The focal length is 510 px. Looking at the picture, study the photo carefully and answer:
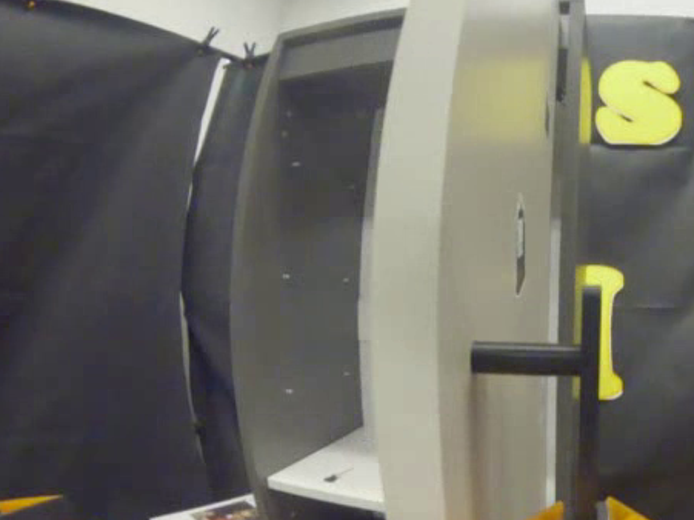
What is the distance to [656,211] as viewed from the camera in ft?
2.66

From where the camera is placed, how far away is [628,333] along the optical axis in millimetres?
820

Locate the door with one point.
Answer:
(453, 288)

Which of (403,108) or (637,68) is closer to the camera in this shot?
(403,108)

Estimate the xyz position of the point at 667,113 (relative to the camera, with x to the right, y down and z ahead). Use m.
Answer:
(0.609, -0.368, 0.815)

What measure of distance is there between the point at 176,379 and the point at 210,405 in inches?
4.43

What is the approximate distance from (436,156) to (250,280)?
1.666 ft

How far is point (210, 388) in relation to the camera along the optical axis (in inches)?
46.57

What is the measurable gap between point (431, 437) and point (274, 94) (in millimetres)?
591

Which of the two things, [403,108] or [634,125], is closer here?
[403,108]

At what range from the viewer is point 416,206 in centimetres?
10.8

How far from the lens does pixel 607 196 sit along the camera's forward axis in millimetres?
873

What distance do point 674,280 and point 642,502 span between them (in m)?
0.54

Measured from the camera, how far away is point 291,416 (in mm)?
640

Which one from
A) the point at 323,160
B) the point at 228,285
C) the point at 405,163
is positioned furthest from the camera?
the point at 228,285

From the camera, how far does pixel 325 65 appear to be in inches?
23.14

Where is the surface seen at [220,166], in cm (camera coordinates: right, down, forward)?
(-34.9, -26.8, 125.6)

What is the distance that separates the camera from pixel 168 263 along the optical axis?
1186 mm
